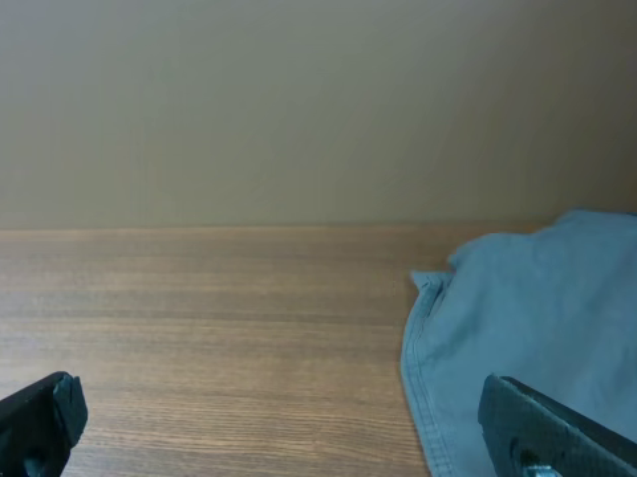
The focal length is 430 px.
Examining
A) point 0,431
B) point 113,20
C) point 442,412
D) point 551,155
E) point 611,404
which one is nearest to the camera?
point 0,431

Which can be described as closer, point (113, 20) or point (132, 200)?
point (113, 20)

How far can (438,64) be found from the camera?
52.4 centimetres

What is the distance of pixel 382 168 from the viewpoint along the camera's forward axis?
58.2 cm

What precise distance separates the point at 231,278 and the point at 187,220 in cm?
16.9

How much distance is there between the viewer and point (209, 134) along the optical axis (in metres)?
0.564

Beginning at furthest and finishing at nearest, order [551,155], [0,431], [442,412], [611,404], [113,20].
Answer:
[551,155] > [113,20] > [442,412] > [611,404] > [0,431]

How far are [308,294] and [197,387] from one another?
0.537 ft

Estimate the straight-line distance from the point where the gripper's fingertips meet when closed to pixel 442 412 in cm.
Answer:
26.1

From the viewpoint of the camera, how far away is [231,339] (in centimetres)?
40.3

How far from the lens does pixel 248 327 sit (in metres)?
0.417

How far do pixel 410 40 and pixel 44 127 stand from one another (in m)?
0.493

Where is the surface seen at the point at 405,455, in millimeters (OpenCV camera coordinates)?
(58, 147, 295)

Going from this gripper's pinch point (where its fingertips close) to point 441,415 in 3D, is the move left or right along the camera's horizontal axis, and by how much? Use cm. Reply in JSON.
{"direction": "right", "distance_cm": 9.6}

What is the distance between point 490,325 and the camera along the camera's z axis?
0.366m

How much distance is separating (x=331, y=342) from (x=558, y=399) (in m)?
0.180

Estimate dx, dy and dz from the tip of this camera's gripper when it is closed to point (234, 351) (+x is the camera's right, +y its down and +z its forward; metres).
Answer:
(-0.069, 0.069, 0.293)

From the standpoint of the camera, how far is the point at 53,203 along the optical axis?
24.16 inches

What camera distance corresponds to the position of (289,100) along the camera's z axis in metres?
0.543

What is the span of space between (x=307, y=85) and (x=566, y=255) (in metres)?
0.339

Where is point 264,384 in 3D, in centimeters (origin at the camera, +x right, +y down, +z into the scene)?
(-4.5, 12.0, 35.1)

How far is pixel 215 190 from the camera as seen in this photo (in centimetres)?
60.0

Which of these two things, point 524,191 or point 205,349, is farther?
point 524,191

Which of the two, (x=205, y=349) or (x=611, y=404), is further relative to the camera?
(x=205, y=349)

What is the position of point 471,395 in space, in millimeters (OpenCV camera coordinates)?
(112, 116, 327)

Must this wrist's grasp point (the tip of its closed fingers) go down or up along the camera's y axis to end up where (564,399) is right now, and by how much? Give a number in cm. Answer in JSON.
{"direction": "down", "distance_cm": 7.0}

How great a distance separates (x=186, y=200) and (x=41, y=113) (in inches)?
8.85
